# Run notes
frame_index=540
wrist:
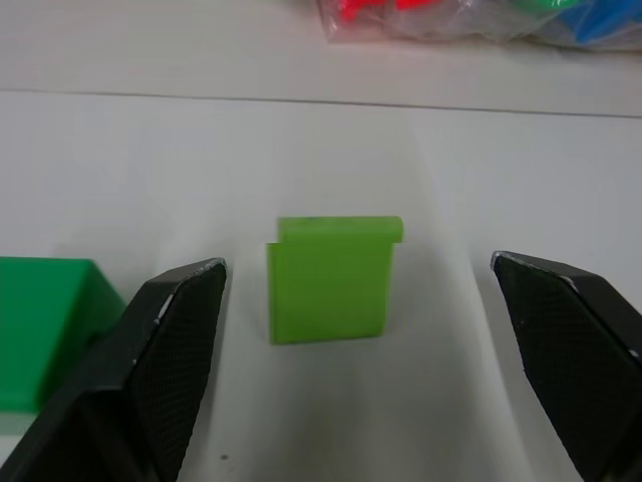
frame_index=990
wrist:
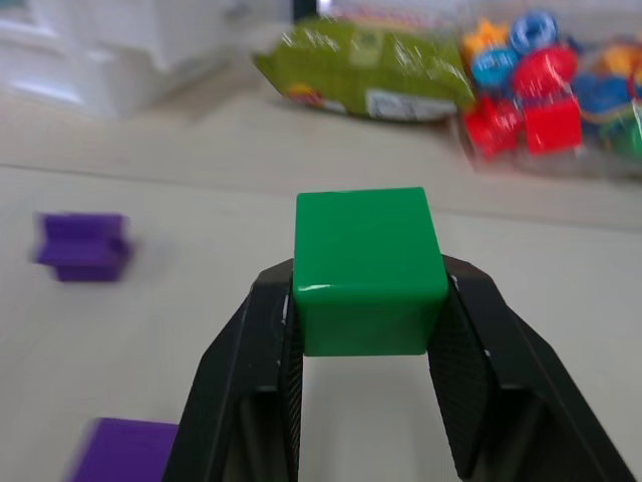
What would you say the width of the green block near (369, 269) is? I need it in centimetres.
2.9 cm, roughly.
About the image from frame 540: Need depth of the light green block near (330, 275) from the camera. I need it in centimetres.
The light green block near (330, 275) sits about 9.9 cm away.
